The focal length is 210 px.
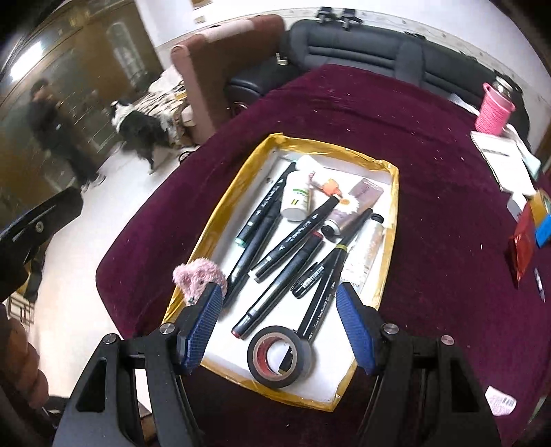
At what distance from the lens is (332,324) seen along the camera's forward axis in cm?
18.3

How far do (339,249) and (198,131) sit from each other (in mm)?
1429

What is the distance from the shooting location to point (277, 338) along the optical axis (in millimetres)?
170

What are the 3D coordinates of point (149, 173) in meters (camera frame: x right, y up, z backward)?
(-1.047, 0.491, -1.470)

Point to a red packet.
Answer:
(521, 248)

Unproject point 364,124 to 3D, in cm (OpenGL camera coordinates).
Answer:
(16.1, 19.8, -32.5)

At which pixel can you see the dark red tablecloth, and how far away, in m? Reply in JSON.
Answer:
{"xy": [430, 137], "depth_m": 0.296}

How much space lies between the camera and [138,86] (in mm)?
1773

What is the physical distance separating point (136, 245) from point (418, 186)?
413mm

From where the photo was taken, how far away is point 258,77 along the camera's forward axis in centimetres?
102.4

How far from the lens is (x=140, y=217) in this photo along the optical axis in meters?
0.28

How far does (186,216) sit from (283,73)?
4.389ft

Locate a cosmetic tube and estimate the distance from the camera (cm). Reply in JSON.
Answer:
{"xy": [354, 206], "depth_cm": 22.7}

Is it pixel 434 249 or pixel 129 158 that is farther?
pixel 129 158

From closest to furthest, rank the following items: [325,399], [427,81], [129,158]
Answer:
[325,399]
[427,81]
[129,158]

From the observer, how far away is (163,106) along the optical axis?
1.33 meters

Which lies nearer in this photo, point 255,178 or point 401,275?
point 401,275

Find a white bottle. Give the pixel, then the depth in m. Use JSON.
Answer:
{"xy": [297, 201], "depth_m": 0.223}

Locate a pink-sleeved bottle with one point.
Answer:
(494,110)

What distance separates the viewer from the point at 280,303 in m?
0.20

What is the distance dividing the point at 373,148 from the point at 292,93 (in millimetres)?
243

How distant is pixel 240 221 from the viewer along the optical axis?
24.3cm
